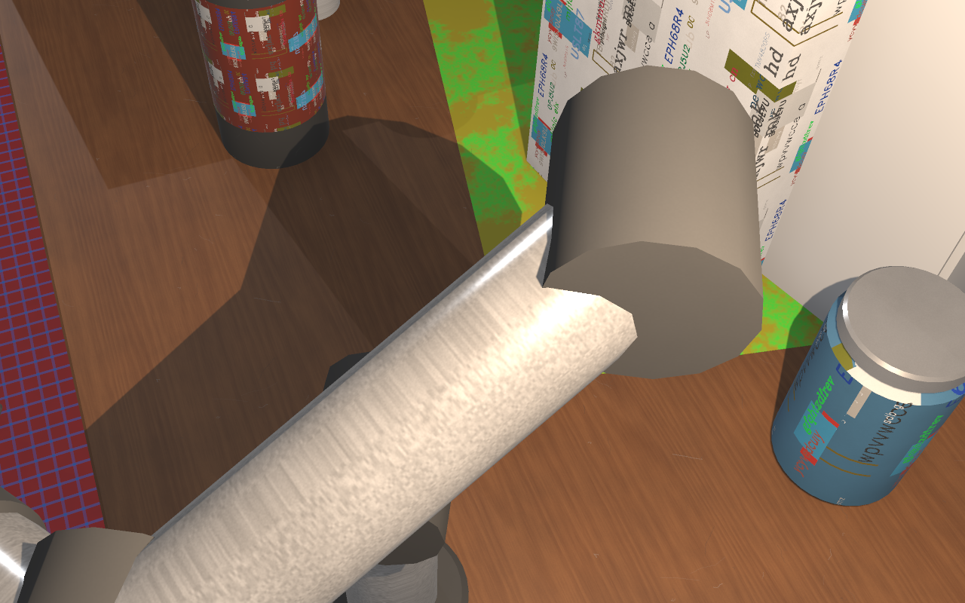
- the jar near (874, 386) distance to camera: 58.3 cm
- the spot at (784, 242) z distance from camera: 76.0 cm
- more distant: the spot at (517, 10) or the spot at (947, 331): the spot at (517, 10)
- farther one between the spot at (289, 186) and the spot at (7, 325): the spot at (7, 325)
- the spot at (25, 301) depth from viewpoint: 187.6 cm
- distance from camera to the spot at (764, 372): 74.4 cm
